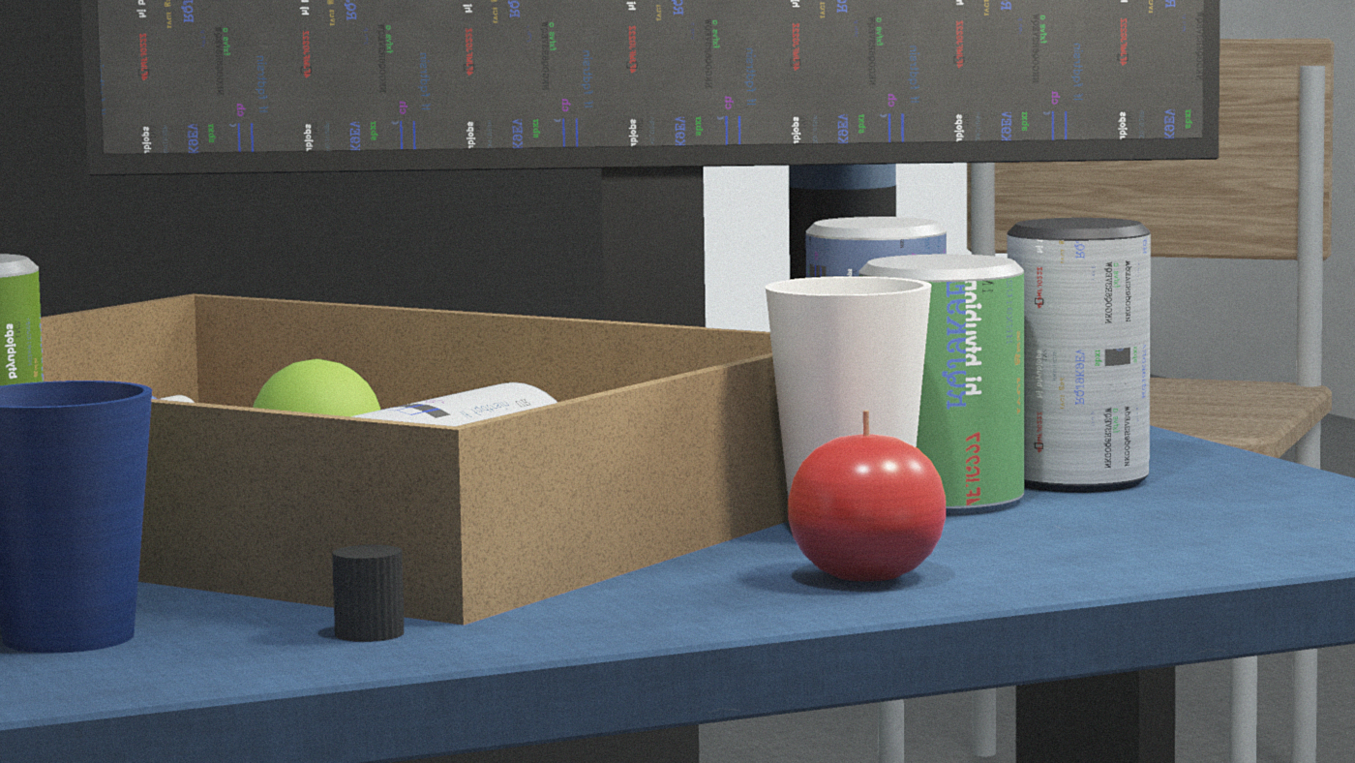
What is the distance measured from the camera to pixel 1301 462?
11.609 feet

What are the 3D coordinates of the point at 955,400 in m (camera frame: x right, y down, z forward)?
(0.123, 0.008, 1.377)

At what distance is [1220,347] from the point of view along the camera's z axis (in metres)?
6.62

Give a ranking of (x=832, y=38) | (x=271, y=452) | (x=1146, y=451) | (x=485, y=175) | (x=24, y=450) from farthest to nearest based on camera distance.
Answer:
1. (x=485, y=175)
2. (x=832, y=38)
3. (x=1146, y=451)
4. (x=271, y=452)
5. (x=24, y=450)

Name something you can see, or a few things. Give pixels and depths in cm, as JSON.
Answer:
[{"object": "cup", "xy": [71, 512], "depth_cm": 113.5}, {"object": "cap", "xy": [368, 593], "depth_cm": 115.4}]

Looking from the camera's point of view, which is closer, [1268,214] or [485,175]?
[485,175]

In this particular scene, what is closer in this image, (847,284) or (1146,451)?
(847,284)

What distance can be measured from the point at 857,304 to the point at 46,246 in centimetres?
87.4

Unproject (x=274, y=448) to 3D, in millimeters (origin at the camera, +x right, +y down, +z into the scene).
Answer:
(-158, 26, 1223)

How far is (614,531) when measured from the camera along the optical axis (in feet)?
4.15

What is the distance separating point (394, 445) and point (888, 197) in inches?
25.78

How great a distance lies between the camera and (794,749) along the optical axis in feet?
12.36

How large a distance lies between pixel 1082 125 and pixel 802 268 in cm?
20.5

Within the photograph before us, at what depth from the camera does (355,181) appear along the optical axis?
6.886 feet

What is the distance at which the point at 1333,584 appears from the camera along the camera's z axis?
125.0 cm

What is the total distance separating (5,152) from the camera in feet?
6.58

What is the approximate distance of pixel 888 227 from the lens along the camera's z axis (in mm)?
1446

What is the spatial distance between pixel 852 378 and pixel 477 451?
0.19m
